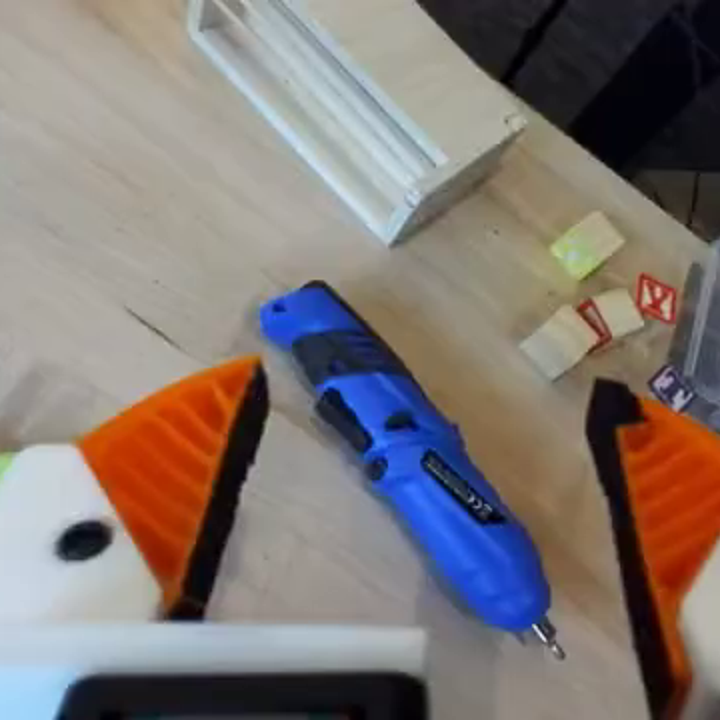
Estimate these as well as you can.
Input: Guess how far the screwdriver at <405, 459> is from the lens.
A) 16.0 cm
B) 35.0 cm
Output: B) 35.0 cm
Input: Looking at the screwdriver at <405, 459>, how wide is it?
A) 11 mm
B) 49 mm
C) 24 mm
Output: B) 49 mm
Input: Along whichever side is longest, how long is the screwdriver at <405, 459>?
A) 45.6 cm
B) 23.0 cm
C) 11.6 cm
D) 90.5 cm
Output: B) 23.0 cm
